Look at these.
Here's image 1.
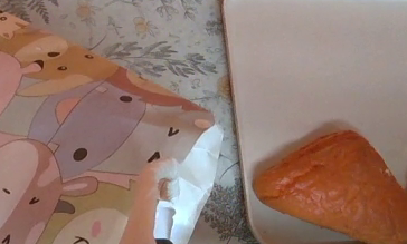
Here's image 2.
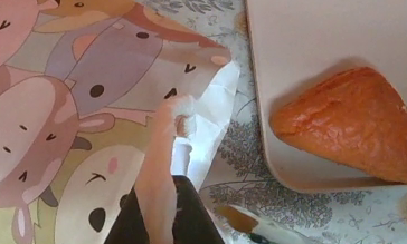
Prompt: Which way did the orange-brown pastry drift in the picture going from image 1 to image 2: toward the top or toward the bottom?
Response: Toward the top

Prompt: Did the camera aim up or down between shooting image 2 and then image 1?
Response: Up

